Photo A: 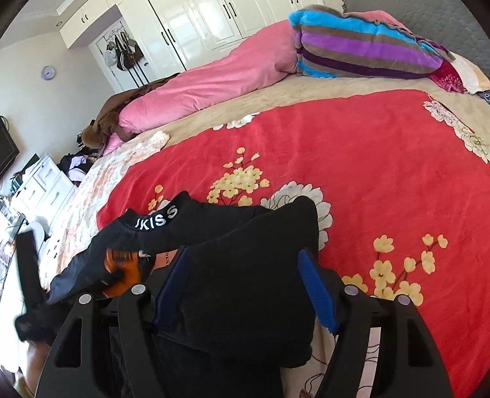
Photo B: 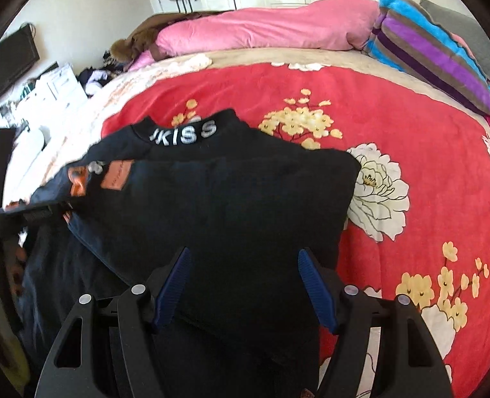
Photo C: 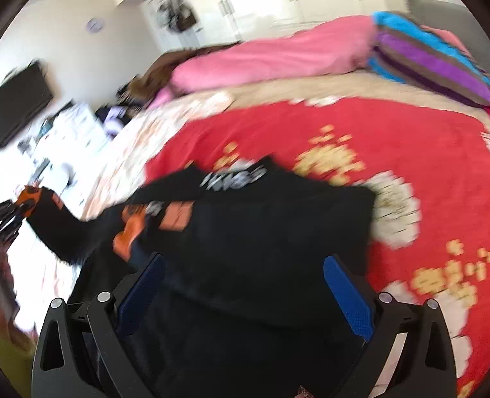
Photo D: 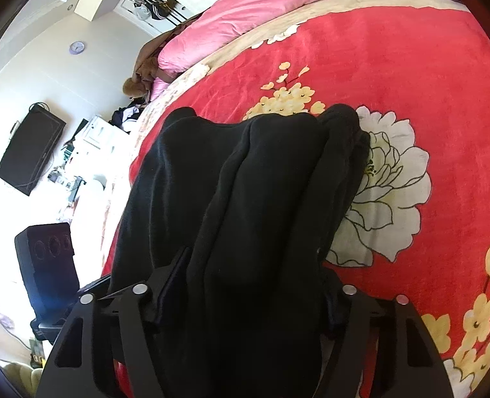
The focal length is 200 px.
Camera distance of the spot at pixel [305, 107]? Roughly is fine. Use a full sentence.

The range from the camera to the spot at pixel [305, 107] is 156 millimeters.

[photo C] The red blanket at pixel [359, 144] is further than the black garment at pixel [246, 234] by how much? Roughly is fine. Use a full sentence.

From the viewpoint, the red blanket at pixel [359, 144] is farther than the black garment at pixel [246, 234] by approximately 52 millimeters.

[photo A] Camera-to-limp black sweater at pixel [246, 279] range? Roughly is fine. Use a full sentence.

From where the picture was taken, the limp black sweater at pixel [246, 279] is about 162 millimeters away.

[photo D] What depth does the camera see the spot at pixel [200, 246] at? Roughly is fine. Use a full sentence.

The spot at pixel [200, 246] has a depth from the camera of 93 millimeters.

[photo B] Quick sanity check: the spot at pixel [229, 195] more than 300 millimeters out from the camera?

nope

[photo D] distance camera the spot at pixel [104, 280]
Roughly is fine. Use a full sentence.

In camera coordinates, the spot at pixel [104, 280] has a depth of 164 millimeters.

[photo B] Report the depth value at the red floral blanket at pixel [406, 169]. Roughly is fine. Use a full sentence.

The red floral blanket at pixel [406, 169] is at a depth of 155 millimeters.

